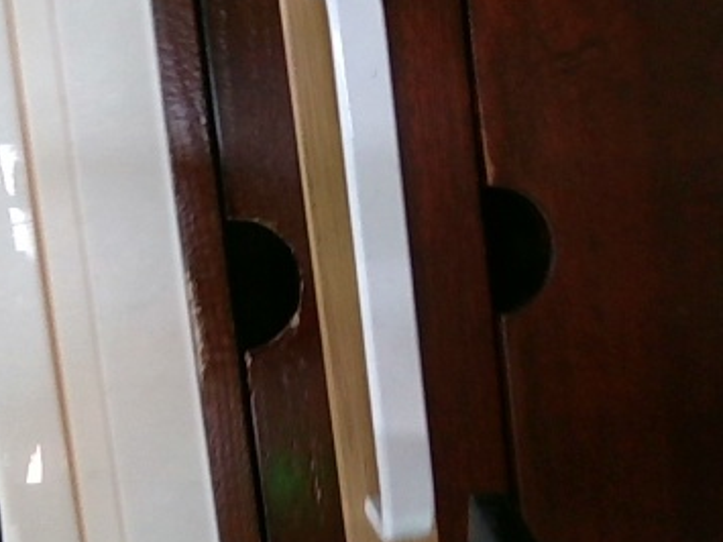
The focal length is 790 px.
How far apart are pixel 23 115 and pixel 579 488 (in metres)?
0.209

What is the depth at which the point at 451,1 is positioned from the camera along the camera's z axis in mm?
238

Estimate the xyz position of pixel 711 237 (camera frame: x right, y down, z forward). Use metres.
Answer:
(0.113, -0.011, 0.266)

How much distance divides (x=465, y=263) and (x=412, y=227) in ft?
0.068

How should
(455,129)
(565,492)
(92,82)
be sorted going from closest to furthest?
(92,82), (455,129), (565,492)

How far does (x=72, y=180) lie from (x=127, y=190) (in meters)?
0.016

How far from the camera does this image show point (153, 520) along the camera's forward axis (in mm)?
241

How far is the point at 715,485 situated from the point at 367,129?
175 millimetres

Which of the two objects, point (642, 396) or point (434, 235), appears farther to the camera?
point (642, 396)

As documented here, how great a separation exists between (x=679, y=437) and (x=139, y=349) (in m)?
0.177

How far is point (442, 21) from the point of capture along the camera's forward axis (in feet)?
0.781

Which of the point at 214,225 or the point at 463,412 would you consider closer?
the point at 214,225

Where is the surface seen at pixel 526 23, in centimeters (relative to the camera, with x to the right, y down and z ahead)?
(5.0, -7.6, 24.2)

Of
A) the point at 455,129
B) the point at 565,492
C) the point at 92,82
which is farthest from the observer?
the point at 565,492

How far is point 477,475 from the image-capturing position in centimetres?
26.0

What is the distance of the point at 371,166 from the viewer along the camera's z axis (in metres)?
0.207

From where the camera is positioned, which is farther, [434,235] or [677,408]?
[677,408]

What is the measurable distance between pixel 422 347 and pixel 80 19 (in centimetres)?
14.1

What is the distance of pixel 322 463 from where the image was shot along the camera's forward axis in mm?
249

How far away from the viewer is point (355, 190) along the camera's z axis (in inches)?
8.17

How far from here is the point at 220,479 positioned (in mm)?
243

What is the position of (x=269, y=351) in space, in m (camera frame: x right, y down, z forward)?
(-0.028, 0.024, 0.241)

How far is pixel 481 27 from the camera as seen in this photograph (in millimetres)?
239
